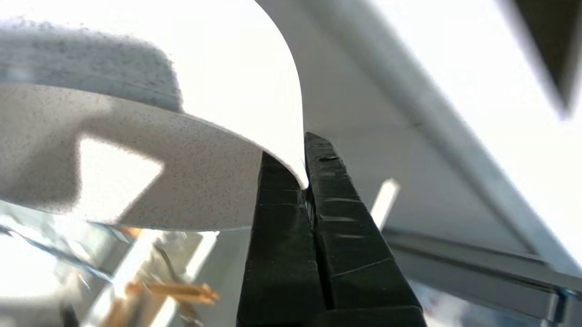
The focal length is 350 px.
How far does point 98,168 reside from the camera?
17.4cm

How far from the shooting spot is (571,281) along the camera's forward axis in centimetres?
48.2

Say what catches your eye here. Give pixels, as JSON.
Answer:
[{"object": "white bowl", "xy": [120, 128]}]

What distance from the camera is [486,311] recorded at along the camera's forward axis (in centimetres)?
56.5

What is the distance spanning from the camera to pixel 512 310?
52.6cm

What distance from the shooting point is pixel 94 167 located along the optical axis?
0.173 m
